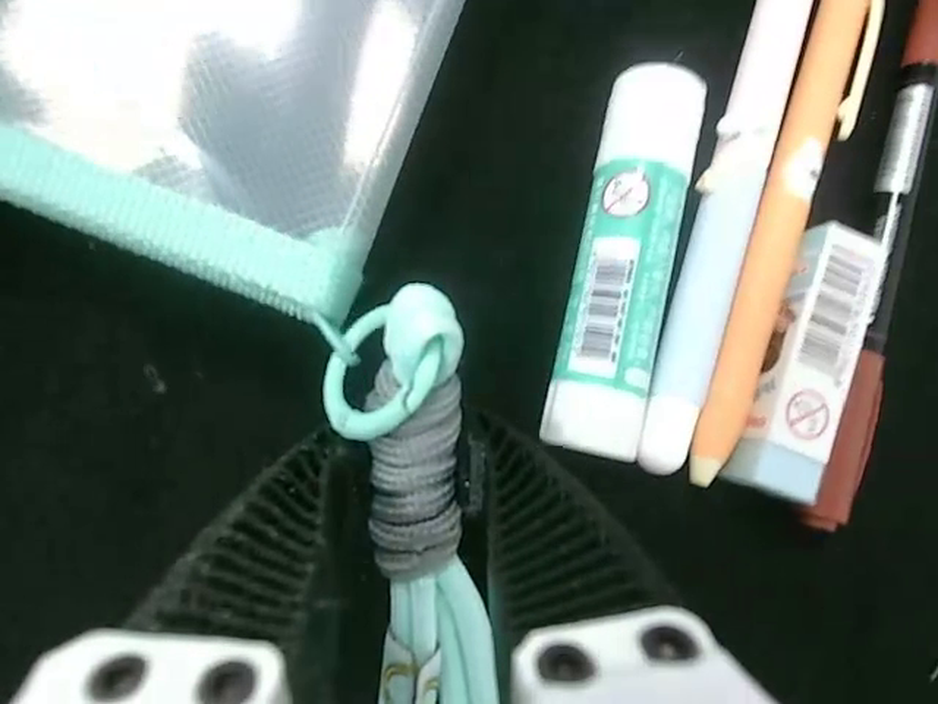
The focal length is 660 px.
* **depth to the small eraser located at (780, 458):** 14 cm
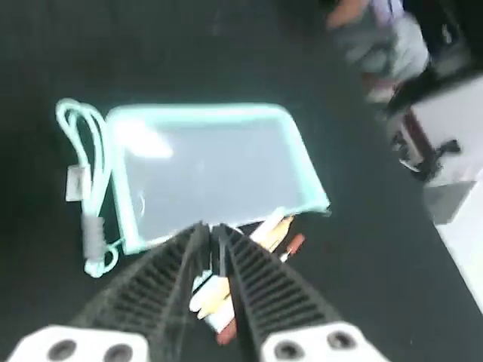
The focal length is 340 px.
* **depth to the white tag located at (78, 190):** 30 cm
